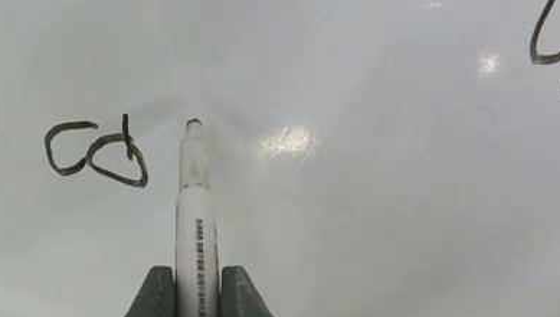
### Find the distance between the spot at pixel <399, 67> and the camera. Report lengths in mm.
around 182 mm

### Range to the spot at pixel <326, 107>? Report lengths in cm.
around 18.8 cm

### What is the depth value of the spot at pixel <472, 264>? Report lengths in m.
around 0.215 m

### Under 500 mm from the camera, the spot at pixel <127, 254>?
yep

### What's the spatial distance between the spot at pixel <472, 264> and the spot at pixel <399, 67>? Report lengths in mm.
around 76 mm

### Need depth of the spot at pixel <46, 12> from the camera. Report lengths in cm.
around 17.8 cm

